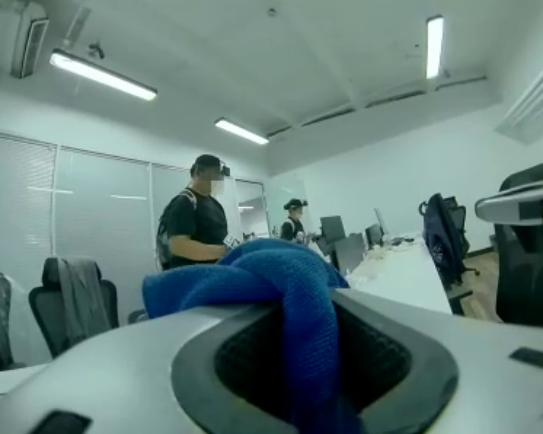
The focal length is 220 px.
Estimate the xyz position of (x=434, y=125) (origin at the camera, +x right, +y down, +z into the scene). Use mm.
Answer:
(3026, -1640, 3184)

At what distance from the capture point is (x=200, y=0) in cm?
164.5

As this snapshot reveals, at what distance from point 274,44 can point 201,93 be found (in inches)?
60.34

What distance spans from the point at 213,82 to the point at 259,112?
1284 millimetres

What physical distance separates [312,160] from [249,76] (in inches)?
86.22

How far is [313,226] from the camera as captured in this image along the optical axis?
4450mm

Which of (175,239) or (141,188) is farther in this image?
(141,188)

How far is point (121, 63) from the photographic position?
2.303 metres

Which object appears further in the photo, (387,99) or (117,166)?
(387,99)

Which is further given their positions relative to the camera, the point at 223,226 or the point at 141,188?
the point at 141,188

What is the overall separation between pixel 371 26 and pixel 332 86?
4.631 ft

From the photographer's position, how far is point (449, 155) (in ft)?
10.079

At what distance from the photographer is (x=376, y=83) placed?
10.660 ft

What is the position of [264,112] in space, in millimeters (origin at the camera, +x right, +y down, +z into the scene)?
(-186, -2093, 4137)

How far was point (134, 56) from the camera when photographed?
223.9 cm

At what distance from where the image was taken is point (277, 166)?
4.987 meters

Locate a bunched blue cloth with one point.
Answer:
[272, 273]

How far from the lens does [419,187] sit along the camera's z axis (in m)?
3.374
